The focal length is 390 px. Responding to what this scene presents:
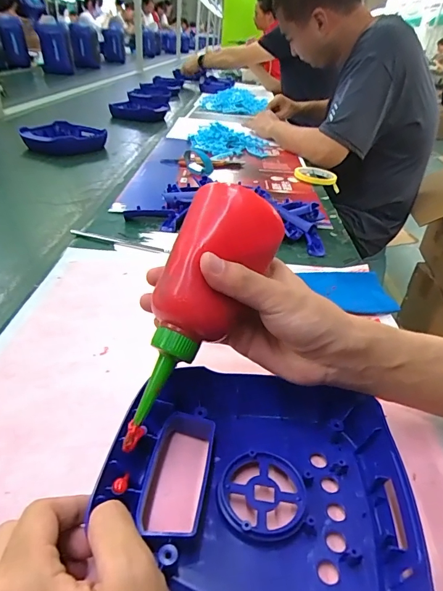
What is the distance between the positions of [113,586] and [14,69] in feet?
8.923

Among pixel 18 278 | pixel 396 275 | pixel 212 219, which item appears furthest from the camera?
pixel 396 275

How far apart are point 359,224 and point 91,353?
1055mm

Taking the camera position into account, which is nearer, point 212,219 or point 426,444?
point 212,219

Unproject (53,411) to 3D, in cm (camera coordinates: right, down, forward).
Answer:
(-12.8, 8.9, 30.0)

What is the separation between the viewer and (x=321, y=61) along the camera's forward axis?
1.144 meters

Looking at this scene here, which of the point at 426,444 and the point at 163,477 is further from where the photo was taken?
the point at 426,444

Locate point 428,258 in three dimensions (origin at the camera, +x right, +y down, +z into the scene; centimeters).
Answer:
(79.4, -14.3, 150.0)

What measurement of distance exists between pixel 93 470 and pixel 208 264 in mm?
160

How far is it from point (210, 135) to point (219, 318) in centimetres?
93.1

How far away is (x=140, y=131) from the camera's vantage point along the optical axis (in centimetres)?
119.5

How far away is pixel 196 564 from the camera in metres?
0.217

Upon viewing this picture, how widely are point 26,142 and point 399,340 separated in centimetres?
98.6

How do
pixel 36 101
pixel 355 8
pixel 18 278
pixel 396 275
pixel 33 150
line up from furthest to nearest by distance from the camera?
pixel 396 275
pixel 36 101
pixel 355 8
pixel 33 150
pixel 18 278

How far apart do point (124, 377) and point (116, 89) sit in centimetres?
225.1

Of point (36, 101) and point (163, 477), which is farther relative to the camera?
point (36, 101)

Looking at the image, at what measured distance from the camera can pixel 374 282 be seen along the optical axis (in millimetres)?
489

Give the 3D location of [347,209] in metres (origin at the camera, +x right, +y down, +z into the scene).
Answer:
(0.380, -0.259, 1.177)

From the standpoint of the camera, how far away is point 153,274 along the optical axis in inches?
10.92

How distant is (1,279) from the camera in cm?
47.6

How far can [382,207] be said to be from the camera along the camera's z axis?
1184 mm

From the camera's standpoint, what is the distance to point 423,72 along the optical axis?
3.250 feet

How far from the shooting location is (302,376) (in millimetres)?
266
